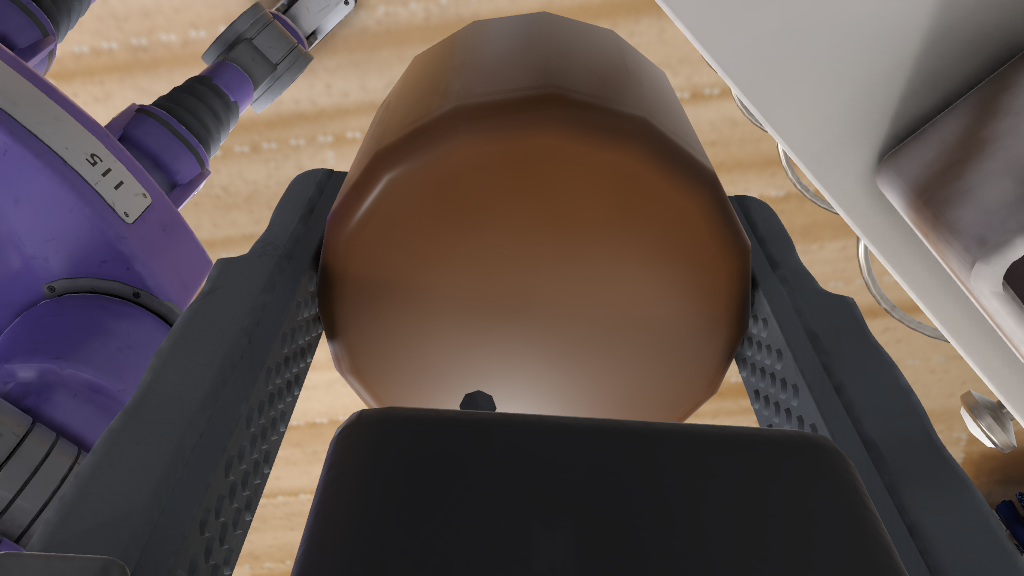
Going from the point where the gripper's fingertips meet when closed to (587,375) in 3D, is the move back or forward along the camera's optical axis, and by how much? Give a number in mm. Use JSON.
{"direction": "back", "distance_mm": 29}

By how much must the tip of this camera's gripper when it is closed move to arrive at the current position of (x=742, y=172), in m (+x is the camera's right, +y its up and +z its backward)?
(0.409, 0.194, -1.348)

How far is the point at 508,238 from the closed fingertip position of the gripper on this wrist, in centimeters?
4.2

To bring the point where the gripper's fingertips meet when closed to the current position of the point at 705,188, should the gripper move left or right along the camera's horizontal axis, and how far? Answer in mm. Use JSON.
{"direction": "right", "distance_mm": 24}

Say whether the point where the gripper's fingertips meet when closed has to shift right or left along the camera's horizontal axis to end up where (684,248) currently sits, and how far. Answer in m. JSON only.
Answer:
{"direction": "right", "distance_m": 0.022}

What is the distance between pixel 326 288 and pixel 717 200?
6.1 cm

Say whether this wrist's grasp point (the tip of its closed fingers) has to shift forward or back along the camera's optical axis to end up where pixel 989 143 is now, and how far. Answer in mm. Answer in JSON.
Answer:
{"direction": "forward", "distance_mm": 68}

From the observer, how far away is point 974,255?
21.4cm

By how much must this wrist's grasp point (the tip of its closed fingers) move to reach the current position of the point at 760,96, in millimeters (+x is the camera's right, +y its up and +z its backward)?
(73, 46, -94)

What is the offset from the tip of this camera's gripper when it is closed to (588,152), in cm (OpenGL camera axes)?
(0.7, 0.6, 4.9)

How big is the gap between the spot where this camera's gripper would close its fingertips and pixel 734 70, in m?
0.123

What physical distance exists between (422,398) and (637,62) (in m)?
0.073

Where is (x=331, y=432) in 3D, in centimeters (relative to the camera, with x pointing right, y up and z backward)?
(-38.8, -31.1, -182.2)

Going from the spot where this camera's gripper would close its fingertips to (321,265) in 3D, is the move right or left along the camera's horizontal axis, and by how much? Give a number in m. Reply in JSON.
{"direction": "left", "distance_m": 0.034}

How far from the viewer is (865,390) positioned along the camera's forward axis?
109mm

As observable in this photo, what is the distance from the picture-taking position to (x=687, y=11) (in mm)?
250

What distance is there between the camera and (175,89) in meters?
0.898

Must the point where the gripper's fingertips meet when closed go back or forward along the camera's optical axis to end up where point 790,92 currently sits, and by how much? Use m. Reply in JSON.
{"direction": "forward", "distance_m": 0.094}

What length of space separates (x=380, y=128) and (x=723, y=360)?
0.068 m

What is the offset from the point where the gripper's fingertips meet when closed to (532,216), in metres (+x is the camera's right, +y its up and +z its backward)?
(-0.001, -0.003, 0.043)
